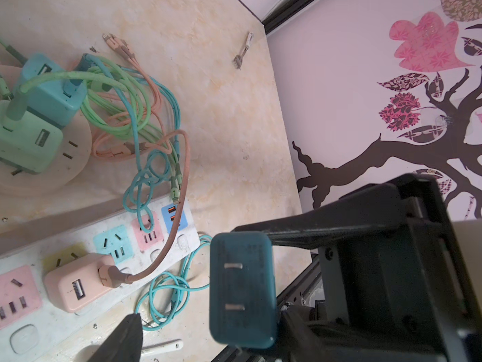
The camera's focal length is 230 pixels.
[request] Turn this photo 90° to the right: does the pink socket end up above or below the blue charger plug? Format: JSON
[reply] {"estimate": "above"}
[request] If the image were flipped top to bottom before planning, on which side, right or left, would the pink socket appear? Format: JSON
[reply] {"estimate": "left"}
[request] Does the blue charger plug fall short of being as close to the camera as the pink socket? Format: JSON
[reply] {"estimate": "no"}
